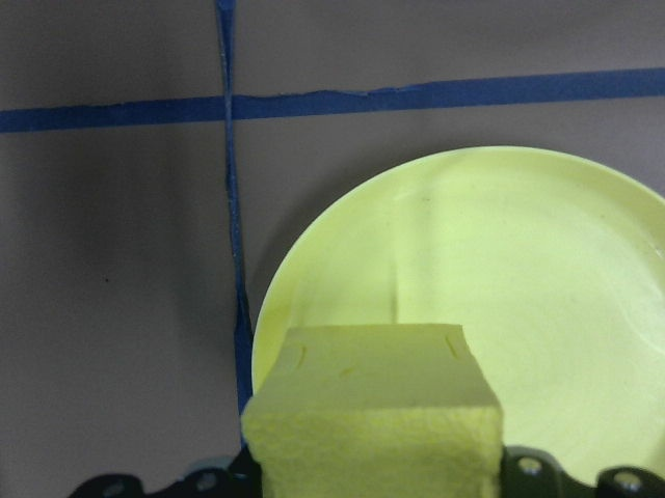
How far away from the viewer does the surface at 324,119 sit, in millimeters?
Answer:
roughly 201 mm
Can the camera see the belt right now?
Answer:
no
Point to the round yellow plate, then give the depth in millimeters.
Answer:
499,260, 201 mm
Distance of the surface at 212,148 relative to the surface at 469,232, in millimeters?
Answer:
roughly 117 mm
